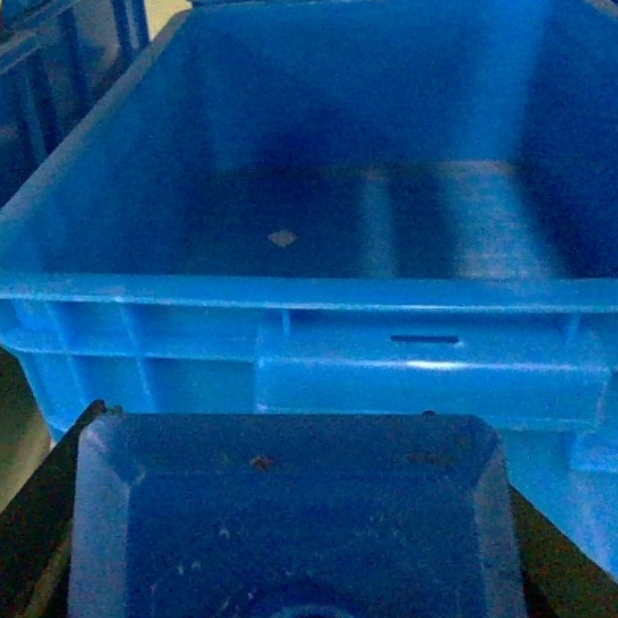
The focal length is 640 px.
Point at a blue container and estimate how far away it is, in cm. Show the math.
Position in the image: (220, 523)
Opposite edges: (75, 523), (512, 523)
Size in pixels = 512 - 75 = 437 px
Actual size ≈ 4.4 cm
Distance = focal length × actual size / size in pixels = 640 × 4.4 / 437 = 6.4 cm
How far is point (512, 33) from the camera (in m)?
0.52
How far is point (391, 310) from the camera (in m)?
0.18
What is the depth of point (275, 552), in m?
0.06
